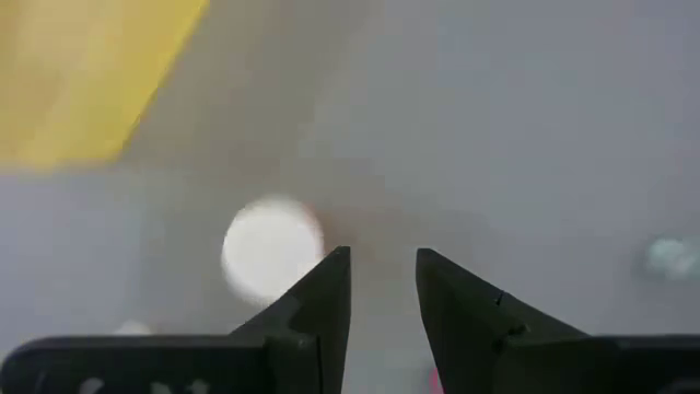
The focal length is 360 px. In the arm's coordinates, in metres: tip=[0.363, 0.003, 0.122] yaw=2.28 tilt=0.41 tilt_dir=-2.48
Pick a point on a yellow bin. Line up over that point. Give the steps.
Yellow bin: pixel (101, 76)
Spot straight below the gripper: (365, 241)
Error right in the image ≈ -0.143 m
Error up in the image ≈ 0.091 m
Image right, in the arm's axes = (cos(yaw), sin(yaw)) = (cos(2.28), sin(2.28)) = (-0.651, 0.759)
Image up, in the arm's axes = (-sin(yaw), cos(yaw)) = (-0.759, -0.651)
Move = error right × image right + error up × image up = -0.143 × (-0.651, 0.759) + 0.091 × (-0.759, -0.651) = (0.024, -0.168) m
New position = tip + move = (0.363, 0.003) + (0.024, -0.168) = (0.387, -0.165) m
Distance to move = √(0.024² + (-0.168)²) = 0.170 m
Lined up to begin with (within 0.02 m)? 0.170 ≥ 0.02, so no
